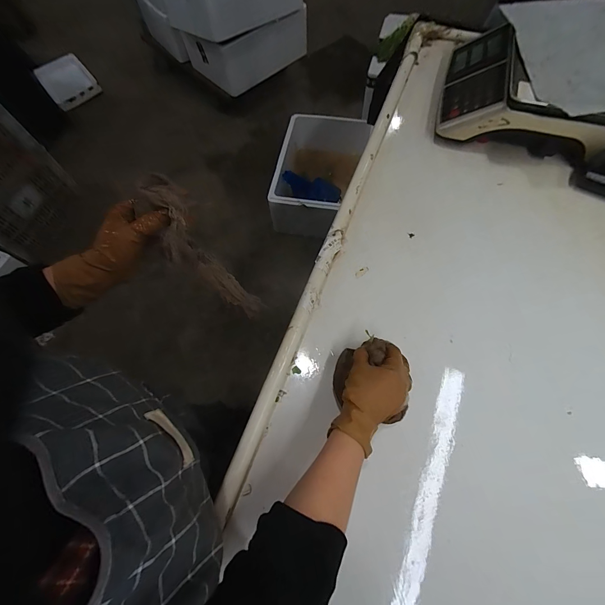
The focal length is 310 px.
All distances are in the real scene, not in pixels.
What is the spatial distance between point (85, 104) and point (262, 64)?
1.170 m

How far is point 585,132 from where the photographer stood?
0.560 meters

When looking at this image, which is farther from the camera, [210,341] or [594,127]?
[210,341]

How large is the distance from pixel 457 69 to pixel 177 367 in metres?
1.321

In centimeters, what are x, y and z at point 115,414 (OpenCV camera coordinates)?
(-15.7, 9.4, 26.3)

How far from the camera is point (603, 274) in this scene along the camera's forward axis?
1.879 ft

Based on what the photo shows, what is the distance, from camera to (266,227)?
5.314 ft

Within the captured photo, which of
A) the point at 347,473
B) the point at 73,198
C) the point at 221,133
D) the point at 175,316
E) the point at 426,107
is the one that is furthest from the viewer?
the point at 221,133

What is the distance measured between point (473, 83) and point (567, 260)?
395mm

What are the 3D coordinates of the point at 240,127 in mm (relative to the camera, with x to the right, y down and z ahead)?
(-371, -1048, 1872)

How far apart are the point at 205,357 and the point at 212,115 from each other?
1507 millimetres

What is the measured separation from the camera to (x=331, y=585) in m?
0.289

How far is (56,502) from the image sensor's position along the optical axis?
18.9 centimetres

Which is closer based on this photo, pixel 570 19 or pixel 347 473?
pixel 347 473

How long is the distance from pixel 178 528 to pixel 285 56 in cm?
211.1

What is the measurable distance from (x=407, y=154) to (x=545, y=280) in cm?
37.0

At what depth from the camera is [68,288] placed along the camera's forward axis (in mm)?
353

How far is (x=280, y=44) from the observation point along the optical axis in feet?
5.353

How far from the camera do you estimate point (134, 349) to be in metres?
1.315

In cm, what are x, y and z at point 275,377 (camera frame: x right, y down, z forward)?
(-4.1, 11.3, 46.8)

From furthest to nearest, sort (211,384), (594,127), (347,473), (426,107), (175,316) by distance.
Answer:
1. (175,316)
2. (211,384)
3. (426,107)
4. (594,127)
5. (347,473)

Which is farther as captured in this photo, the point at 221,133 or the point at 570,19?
the point at 221,133

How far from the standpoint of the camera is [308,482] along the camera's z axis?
0.332 m
